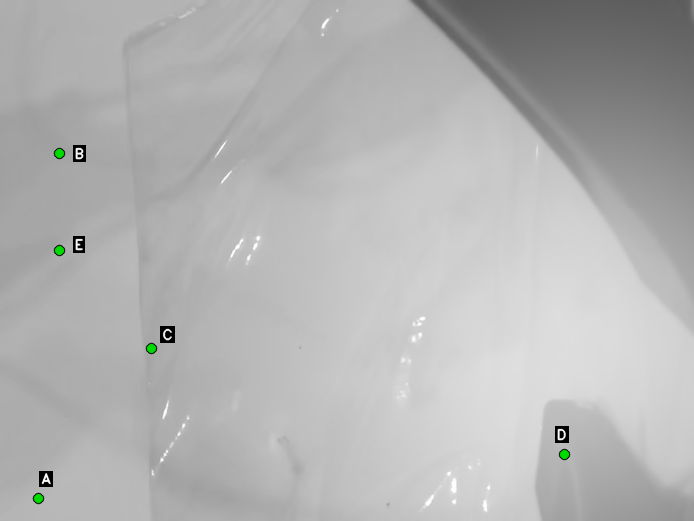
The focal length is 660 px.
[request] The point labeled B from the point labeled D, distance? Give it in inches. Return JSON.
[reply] {"result_in": 12.1}
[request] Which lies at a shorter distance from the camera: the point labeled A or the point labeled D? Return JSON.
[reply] {"result": "point labeled D"}
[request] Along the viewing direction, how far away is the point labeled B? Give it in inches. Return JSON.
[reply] {"result_in": 13.3}
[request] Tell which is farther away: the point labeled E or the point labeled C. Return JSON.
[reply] {"result": "point labeled E"}
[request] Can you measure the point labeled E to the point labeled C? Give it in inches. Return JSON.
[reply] {"result_in": 3.2}
